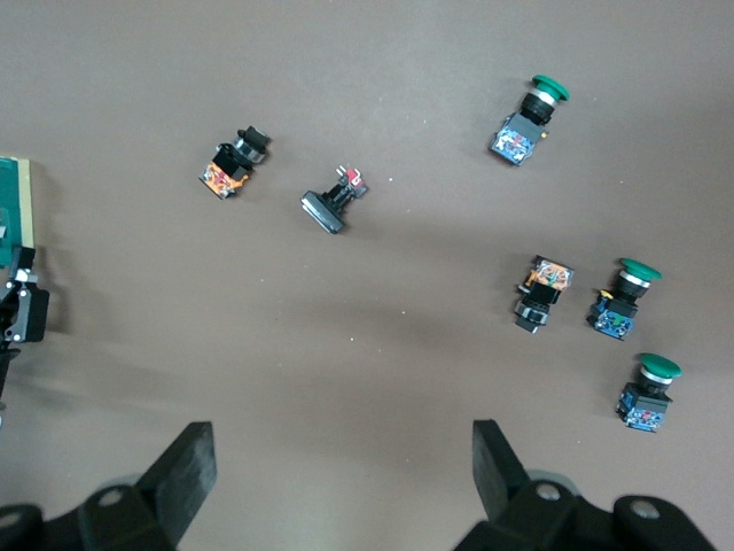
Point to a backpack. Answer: not found
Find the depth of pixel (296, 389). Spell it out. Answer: fifty-four centimetres
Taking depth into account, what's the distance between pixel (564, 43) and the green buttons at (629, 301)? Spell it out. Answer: twenty-six centimetres
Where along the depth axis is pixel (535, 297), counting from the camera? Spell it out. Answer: forty-six centimetres
